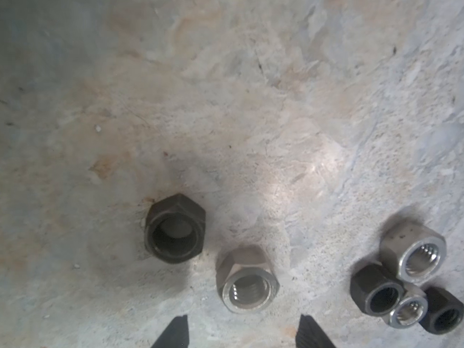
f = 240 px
Input: To correct an aim that landed on the black nut @ column 175, row 228 when the silver nut @ column 248, row 283 was the target, which way in the image should it move, right or left?
A. right
B. left
Output: A.
Input: Which way would a fan aimed from the silver nut @ column 248, row 283 at the black nut @ column 175, row 228 push the air, left or right as seen by the camera?
A. right
B. left
Output: B.
Input: If the photo is revealed on screen with a downward wipe, which of the black nut @ column 175, row 228 or the silver nut @ column 248, row 283 shows up first?
A. the silver nut
B. the black nut
Output: B.
